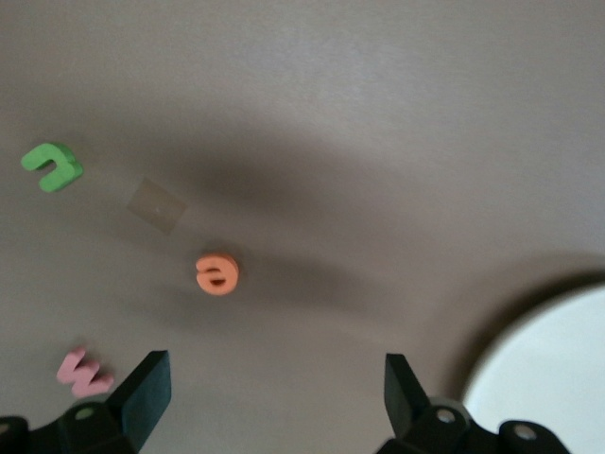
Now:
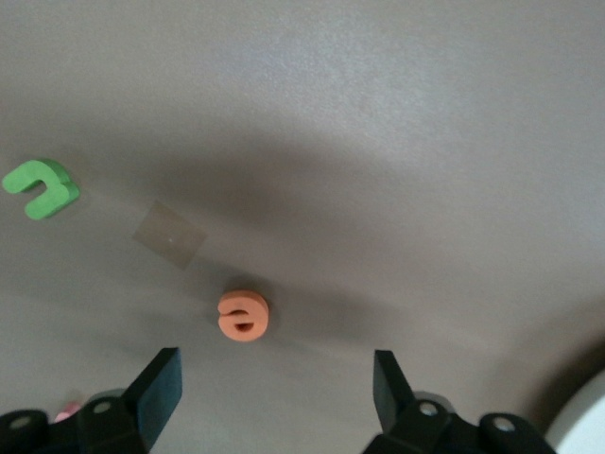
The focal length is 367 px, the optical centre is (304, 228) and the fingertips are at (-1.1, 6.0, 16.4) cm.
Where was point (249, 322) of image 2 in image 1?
[222, 279]
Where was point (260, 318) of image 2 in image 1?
[231, 276]
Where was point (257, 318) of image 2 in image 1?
[229, 276]
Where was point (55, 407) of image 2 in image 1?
[64, 350]
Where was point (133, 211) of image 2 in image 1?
[127, 186]
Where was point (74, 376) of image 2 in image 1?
[77, 324]
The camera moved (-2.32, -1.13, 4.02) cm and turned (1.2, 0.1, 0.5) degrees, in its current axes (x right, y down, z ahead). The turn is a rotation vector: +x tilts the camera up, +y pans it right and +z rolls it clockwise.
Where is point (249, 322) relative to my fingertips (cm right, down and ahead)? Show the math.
In image 1: (222, 279)
Lens distortion: small
With the camera's turn undone = (222, 279) rotated by (-1.2, -0.1, -0.5) degrees = (222, 288)
Disparity in y = 288 - 322 = -34 px
Pixels from centre = 288 - 228 = 60 px
Depth = (focal length * move down - pixels from centre * move ahead) / disparity = (367 * (-1.13) - 60 * 4.02) / (-34) = (-414.71 - 241.2) / (-34) = -655.91 / (-34) = 19.3 cm
Right of the camera = (x - centre x) * depth / focal length = (249 - 304) * 19.3 / 367 = -2.9 cm
Down from the camera = (y - centre y) * depth / focal length = (322 - 228) * 19.3 / 367 = 4.9 cm
From the fingertips = (right, down, depth) - fingertips = (-2.9, 4.9, 19.3) - (-1.1, 6.0, 16.4) = (-1.8, -1.1, 2.9) cm
Would the fingertips close on that exact spot? no
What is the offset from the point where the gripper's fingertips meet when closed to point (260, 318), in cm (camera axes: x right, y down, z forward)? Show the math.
In image 1: (231, 276)
Lens distortion: small
With the camera's turn undone = (231, 276) rotated by (-1.2, -0.1, -0.5) degrees = (231, 284)
Disparity in y = 284 - 318 = -34 px
Pixels from centre = 284 - 228 = 56 px
Depth = (focal length * move down - pixels from centre * move ahead) / disparity = (367 * (-1.13) - 56 * 4.02) / (-34) = (-414.71 - 225.12) / (-34) = -639.83 / (-34) = 18.8 cm
Right of the camera = (x - centre x) * depth / focal length = (260 - 304) * 18.8 / 367 = -2.3 cm
Down from the camera = (y - centre y) * depth / focal length = (318 - 228) * 18.8 / 367 = 4.6 cm
From the fingertips = (right, down, depth) - fingertips = (-2.3, 4.6, 18.8) - (-1.1, 6.0, 16.4) = (-1.2, -1.4, 2.4) cm
Would the fingertips close on that exact spot? no
